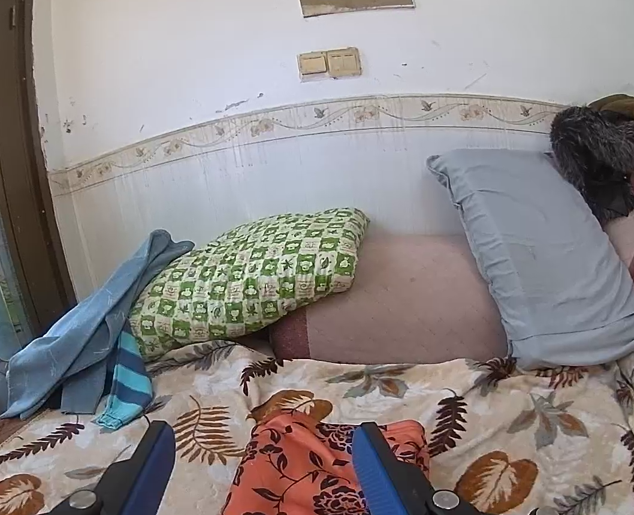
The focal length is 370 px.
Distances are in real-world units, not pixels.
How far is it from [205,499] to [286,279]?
44.5 cm

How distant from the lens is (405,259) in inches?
32.76

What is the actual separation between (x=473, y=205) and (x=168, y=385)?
758 millimetres

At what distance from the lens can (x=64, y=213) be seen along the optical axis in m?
1.16

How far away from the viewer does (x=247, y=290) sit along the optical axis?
0.73 metres

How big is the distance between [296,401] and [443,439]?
267mm

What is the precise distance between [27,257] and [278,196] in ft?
2.92

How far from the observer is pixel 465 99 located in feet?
3.02

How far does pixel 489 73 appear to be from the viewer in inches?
34.98

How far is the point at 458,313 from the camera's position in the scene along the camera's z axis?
737mm

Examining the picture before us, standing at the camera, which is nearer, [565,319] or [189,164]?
[565,319]

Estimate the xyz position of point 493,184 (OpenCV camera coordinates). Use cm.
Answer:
(41.1, -18.4, 77.8)

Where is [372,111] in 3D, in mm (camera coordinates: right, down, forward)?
(164, -414, 974)

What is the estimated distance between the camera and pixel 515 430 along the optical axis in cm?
48.4

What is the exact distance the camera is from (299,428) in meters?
0.46

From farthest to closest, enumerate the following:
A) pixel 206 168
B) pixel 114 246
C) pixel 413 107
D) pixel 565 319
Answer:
1. pixel 114 246
2. pixel 206 168
3. pixel 413 107
4. pixel 565 319

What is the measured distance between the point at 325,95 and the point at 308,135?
0.430 feet

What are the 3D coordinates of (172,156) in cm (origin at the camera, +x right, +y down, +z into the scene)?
(-44.9, -34.3, 109.5)

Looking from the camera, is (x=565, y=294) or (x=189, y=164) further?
(x=189, y=164)

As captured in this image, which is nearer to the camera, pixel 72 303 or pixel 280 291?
pixel 280 291

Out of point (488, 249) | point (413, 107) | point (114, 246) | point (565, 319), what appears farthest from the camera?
point (114, 246)

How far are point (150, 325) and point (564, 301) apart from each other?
844mm

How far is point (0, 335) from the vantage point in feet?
2.74
